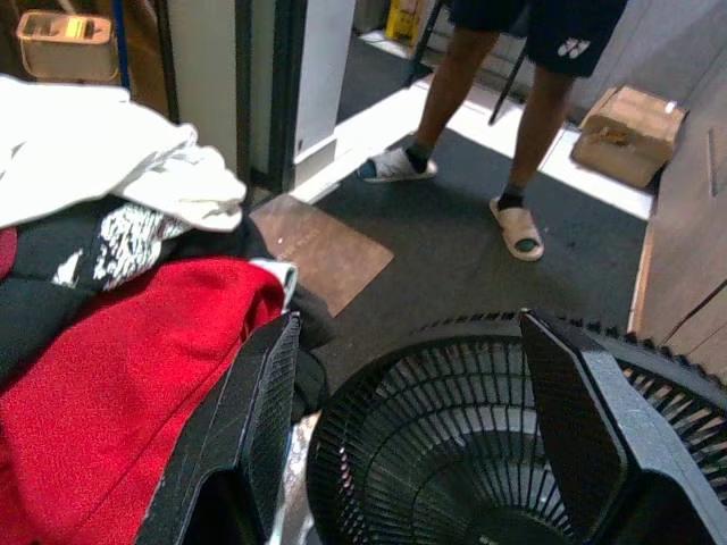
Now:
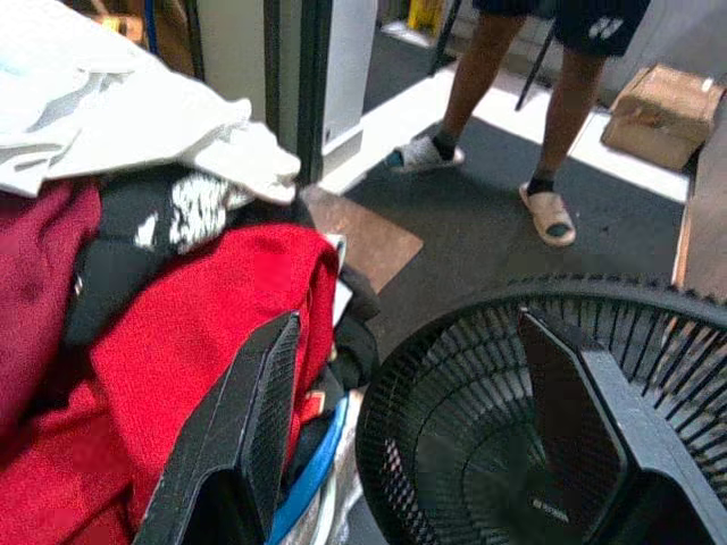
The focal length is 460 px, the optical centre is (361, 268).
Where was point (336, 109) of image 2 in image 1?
[309, 118]
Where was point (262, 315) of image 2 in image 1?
[193, 355]
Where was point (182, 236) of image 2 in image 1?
[108, 272]
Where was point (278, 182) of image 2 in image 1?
[221, 209]
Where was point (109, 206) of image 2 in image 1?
[28, 243]
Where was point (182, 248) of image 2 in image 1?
[107, 284]
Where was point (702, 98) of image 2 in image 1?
[665, 119]
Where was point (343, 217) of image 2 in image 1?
[314, 227]
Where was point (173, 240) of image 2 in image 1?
[97, 276]
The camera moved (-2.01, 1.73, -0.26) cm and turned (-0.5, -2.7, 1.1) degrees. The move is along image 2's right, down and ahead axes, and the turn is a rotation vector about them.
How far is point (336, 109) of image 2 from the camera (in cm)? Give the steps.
Same point in image 1: (309, 118)
Lens distortion: small
Without the rotation = (309, 118) rotated by (0.5, 2.7, -1.1) degrees = (328, 115)
Disparity in x = 328 − 336 = -8 px, too small to triangulate
Estimated depth ≈ 109.9 cm
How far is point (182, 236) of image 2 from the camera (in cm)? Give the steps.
Same point in image 1: (108, 272)
Lens distortion: small
Without the rotation = (108, 272) rotated by (0.5, 2.7, -1.1) degrees = (136, 272)
Disparity in x = 136 − 182 = -46 px
Pixels from centre = 136 − 361 = -225 px
Depth = (focal length × move right − pixels from centre × move ahead) / disparity = (460 × (-2.01) − (-225) × (-0.26)) / (-46) = (-924.6 − 58.5) / (-46) = -983.1 / (-46) = 21.4 cm
